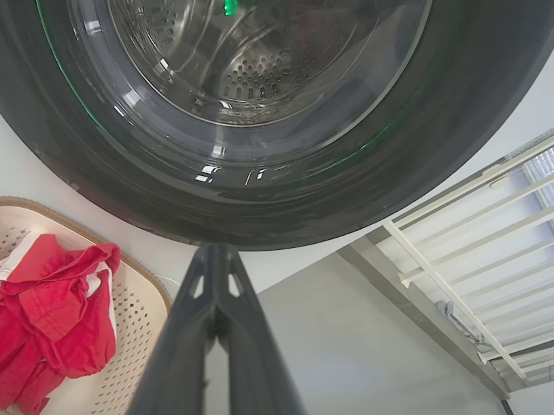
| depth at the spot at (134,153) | 37 cm |
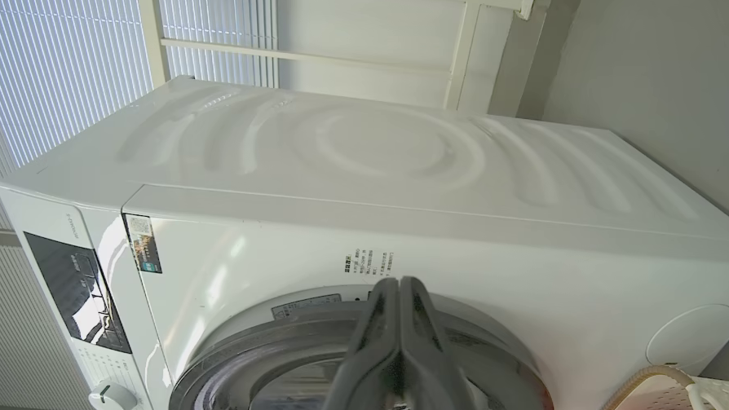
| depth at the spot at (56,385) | 185 cm |
